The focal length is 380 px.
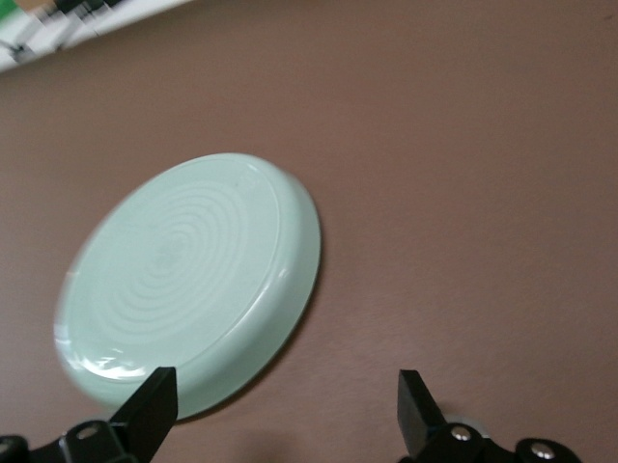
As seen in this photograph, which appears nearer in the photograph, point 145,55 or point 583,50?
point 583,50

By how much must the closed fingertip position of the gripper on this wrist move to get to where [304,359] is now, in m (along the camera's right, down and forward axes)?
(0.007, 0.000, 0.023)

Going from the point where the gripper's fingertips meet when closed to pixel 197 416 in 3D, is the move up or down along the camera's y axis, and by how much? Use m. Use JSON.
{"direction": "down", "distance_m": 0.032}

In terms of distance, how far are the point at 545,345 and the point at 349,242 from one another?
10.5cm

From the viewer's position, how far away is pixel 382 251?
20.3 centimetres

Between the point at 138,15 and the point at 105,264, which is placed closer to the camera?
the point at 105,264

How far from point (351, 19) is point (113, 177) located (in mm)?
264

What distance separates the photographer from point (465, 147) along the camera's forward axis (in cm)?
22.1

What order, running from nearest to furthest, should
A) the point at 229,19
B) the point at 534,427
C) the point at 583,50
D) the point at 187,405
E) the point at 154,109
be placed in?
the point at 534,427
the point at 187,405
the point at 583,50
the point at 154,109
the point at 229,19

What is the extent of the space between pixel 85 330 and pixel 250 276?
4.46 inches

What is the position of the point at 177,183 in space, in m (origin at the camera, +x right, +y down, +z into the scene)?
(-0.096, -0.037, 0.266)

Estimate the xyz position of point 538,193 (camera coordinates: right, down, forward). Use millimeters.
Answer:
(115, -22, 189)

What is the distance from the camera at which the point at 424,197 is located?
21.2 centimetres

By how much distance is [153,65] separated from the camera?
0.45 m

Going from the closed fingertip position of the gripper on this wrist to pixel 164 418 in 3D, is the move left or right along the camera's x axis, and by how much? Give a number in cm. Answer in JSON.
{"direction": "left", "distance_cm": 4.4}

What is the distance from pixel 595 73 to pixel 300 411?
0.815ft

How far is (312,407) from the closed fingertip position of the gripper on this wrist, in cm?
2.3

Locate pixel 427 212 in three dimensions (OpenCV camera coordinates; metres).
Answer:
(0.064, -0.013, 0.206)

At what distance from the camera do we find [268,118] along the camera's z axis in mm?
306

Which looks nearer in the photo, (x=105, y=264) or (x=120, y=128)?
(x=105, y=264)

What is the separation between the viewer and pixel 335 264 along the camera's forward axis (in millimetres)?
210

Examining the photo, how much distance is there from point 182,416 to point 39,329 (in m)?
0.16

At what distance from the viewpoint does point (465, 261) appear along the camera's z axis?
0.603 feet

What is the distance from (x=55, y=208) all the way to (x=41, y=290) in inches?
3.72

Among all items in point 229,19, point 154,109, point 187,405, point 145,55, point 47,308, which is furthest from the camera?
point 145,55

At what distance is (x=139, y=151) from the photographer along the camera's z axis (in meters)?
0.35

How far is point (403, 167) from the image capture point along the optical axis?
230 mm
